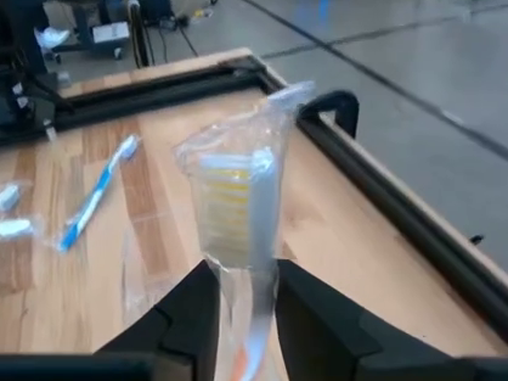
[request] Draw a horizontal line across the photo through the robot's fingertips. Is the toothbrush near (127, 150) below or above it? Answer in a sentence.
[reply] In the photo, the toothbrush near (127, 150) is above the robot's fingertips.
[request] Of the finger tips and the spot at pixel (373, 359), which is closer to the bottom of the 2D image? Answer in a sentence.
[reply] The spot at pixel (373, 359) is closer to the bottom edge than the finger tips.
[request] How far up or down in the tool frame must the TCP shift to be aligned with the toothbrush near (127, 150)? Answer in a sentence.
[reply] The gripper should go 4.8cm down.
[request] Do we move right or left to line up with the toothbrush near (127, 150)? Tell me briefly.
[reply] From what I can see, left.
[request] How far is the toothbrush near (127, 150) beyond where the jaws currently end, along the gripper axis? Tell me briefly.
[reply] 37.8cm ahead.
